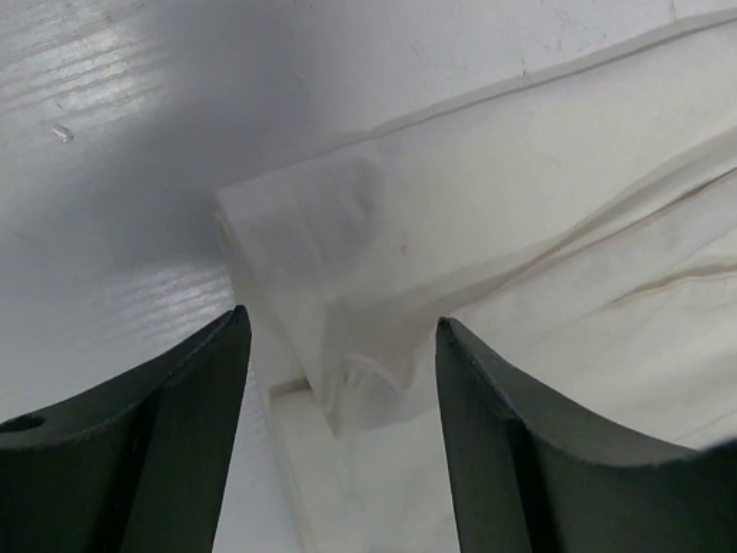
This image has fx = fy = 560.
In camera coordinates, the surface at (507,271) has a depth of 22.2 cm.
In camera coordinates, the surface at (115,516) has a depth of 7.3 cm.
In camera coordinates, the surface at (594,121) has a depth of 20.9 cm.
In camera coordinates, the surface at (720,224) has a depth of 24.1 cm.
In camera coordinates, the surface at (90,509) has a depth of 6.6 cm.
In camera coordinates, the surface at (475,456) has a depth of 9.9 cm.
